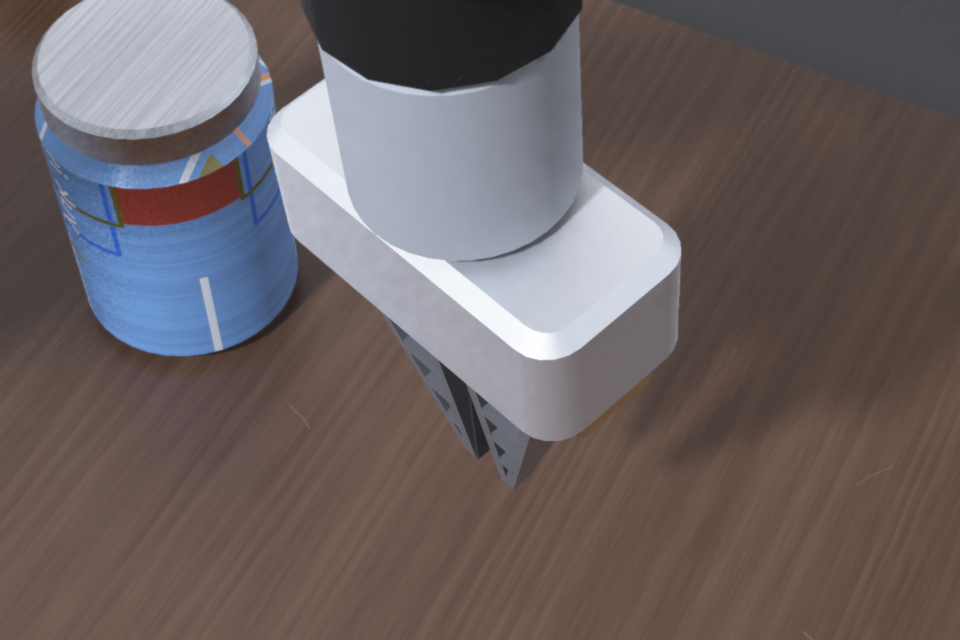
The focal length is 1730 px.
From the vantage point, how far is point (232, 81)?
50.9cm

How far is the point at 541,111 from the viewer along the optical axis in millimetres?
324

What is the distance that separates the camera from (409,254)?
35.9 cm

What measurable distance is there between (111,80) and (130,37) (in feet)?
0.061

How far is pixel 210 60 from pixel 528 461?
0.167 meters

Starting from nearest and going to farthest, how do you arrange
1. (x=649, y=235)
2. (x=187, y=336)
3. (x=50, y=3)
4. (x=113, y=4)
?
1. (x=649, y=235)
2. (x=113, y=4)
3. (x=187, y=336)
4. (x=50, y=3)

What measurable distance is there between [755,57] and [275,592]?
0.942 ft

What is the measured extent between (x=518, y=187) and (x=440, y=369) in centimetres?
9.5

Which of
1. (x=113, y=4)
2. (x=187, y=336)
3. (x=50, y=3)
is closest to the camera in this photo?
(x=113, y=4)

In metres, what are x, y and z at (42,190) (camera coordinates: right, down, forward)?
(-0.159, -0.047, 0.630)

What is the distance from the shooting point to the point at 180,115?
0.501m

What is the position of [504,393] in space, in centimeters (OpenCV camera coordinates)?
(0.5, 1.5, 36.3)

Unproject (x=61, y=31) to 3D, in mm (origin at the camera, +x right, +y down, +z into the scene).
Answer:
(-126, -87, 523)

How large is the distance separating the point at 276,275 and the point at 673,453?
5.63 inches

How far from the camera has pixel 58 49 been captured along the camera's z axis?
51.8 cm

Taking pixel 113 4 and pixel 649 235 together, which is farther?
pixel 113 4

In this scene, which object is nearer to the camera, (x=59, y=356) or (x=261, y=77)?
(x=261, y=77)

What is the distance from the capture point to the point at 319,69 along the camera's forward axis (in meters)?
0.667

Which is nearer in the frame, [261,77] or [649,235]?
[649,235]

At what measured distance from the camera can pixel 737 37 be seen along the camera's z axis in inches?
64.12

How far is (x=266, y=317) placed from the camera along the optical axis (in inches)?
22.88

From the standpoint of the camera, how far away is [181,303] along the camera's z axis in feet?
1.819

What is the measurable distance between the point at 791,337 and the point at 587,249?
0.817 ft
